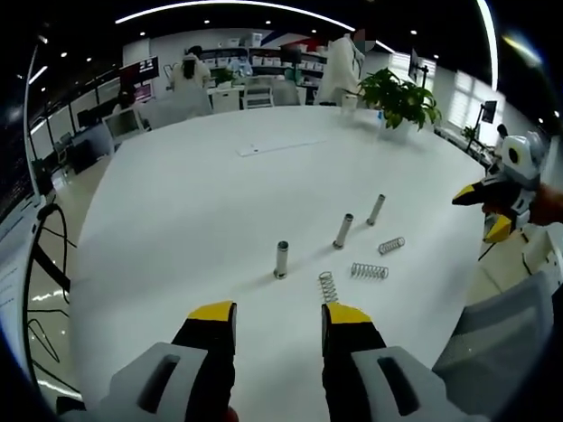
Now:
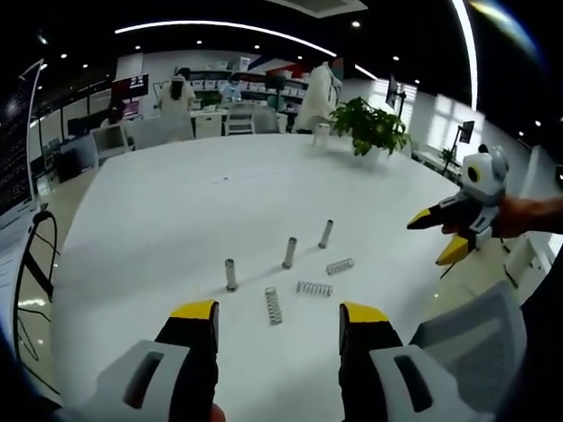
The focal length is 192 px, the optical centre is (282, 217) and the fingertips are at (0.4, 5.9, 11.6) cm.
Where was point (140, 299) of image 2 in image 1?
[169, 294]
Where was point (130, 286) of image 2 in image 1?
[156, 278]
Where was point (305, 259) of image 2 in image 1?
[356, 238]
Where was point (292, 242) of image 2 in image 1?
[348, 219]
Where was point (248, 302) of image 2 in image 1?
[300, 288]
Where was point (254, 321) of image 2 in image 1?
[307, 309]
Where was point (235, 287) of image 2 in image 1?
[284, 273]
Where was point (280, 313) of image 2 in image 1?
[336, 300]
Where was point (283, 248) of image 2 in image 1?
[333, 226]
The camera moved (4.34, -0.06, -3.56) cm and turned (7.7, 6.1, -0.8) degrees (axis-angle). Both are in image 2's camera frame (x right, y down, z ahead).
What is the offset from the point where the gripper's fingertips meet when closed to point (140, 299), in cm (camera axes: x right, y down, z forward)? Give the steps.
In image 1: (169, 294)
Lens distortion: too large to triangulate
Depth by eye ≈ 20.1 cm
Right of the camera ≈ -20.5 cm
Down from the camera ≈ 11.9 cm
Offset = (right, down, depth) - fingertips = (-20.5, 11.9, 20.1) - (0.4, 5.9, 11.6) = (-20.9, 6.0, 8.5) cm
Between the fingers? no
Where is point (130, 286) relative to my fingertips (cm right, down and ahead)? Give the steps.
In image 1: (156, 278)
Lens distortion: too large to triangulate
Depth by eye ≈ 21.3 cm
Right of the camera ≈ -23.6 cm
Down from the camera ≈ 10.6 cm
Offset = (right, down, depth) - fingertips = (-23.6, 10.6, 21.3) - (0.4, 5.9, 11.6) = (-24.0, 4.7, 9.7) cm
Between the fingers? no
